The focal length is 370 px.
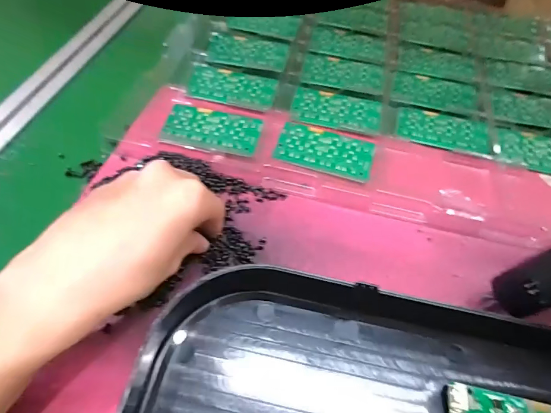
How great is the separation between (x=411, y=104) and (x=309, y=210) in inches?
7.82

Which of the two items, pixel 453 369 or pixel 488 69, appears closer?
pixel 453 369

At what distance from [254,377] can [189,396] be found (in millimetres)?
42

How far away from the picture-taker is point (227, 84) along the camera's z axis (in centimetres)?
40.3

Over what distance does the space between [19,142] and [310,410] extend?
0.34 meters

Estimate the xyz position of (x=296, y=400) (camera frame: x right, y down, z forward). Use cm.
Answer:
(1.4, 12.5, 23.9)

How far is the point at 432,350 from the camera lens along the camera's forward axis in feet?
0.87

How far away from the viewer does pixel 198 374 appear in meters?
0.24

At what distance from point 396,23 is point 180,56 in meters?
0.31

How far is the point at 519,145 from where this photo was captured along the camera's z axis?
15.37 inches

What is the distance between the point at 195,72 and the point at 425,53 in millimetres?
300

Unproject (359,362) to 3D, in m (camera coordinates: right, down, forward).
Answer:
(0.058, 0.108, 0.256)

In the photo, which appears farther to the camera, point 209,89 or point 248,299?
point 209,89

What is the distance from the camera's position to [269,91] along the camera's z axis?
0.40 metres

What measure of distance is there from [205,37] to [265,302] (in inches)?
13.37

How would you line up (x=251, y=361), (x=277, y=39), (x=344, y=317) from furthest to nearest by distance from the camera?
(x=277, y=39) → (x=344, y=317) → (x=251, y=361)

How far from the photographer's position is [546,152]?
38.6 cm

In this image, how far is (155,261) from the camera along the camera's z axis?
0.20 m

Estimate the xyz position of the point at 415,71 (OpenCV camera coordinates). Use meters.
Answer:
(0.173, -0.167, 0.457)

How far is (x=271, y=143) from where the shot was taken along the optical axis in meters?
0.36

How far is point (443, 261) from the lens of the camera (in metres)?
0.31

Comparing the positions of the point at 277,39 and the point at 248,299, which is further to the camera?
the point at 277,39

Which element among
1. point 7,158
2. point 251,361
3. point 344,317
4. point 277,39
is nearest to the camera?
point 251,361
